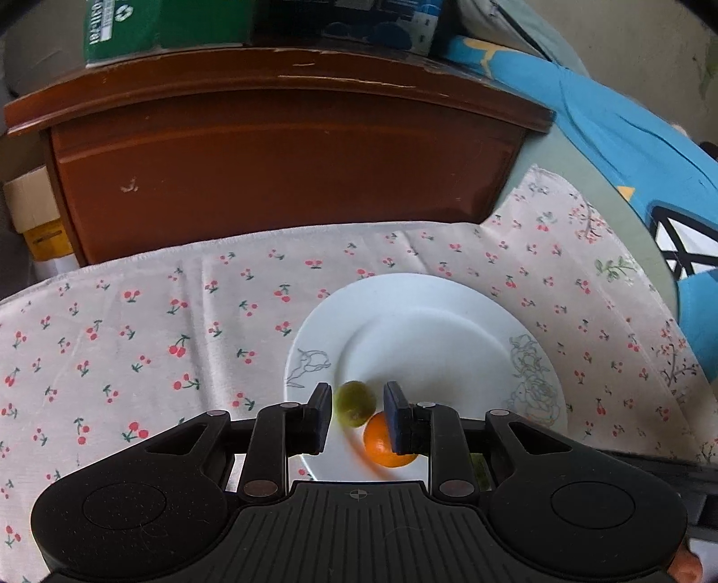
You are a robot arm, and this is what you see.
1. Looking at the picture, what's the actual width of the green fruit near (355, 403)? Use inches. Just the number.
0.9
2. Need the farther of the green fruit near (355, 403) and the white plate near (430, 335) from the camera.
white plate
3. Could you estimate how far the cherry-print cloth near (113, 353) is from the camera? Use inches. Just the number.
7.3
